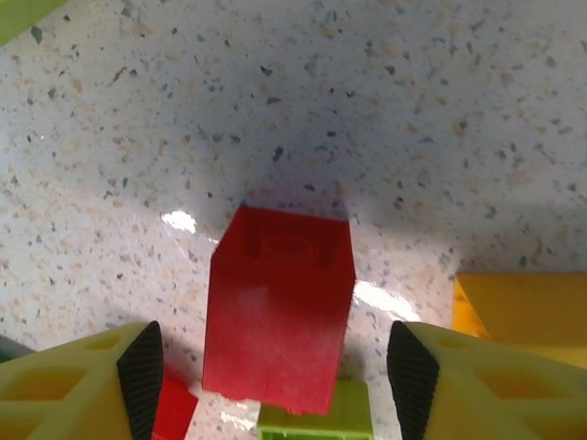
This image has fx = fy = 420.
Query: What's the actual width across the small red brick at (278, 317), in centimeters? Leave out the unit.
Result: 3.1
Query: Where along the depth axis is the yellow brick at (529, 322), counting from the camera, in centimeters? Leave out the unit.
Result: 9.5
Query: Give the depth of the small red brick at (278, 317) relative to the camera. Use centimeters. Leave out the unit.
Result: 9.3
